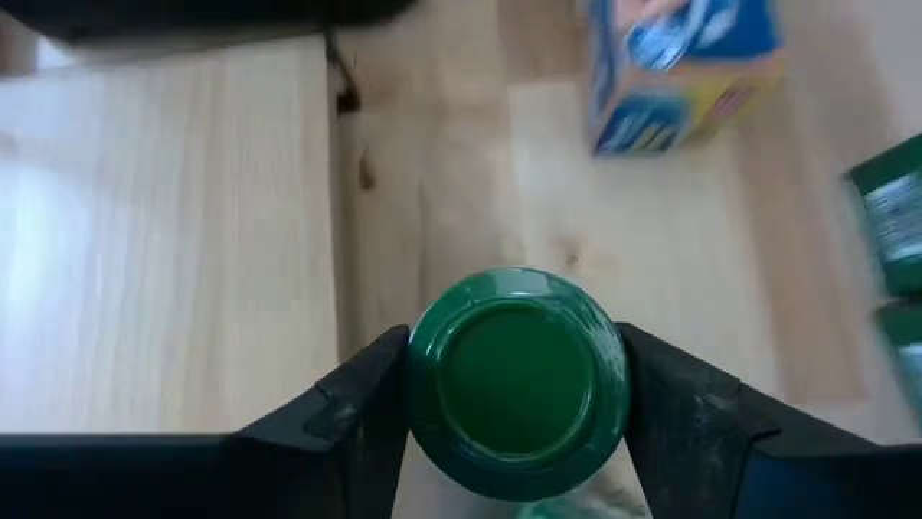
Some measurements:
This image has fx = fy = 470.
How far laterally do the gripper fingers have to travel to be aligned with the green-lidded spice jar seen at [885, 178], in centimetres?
15.8 to the right

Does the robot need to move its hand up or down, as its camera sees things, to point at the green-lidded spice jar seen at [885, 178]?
up

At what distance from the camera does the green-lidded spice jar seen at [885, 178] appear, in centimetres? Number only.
18.5

